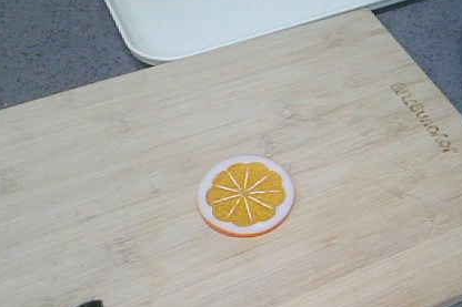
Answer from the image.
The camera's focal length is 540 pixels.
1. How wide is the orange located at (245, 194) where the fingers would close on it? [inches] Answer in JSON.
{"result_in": 2.2}
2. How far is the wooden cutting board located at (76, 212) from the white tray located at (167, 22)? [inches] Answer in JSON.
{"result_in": 7.6}
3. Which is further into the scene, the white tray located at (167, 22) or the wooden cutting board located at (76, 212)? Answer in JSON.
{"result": "white tray"}
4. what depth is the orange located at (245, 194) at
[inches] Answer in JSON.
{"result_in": 12.5}
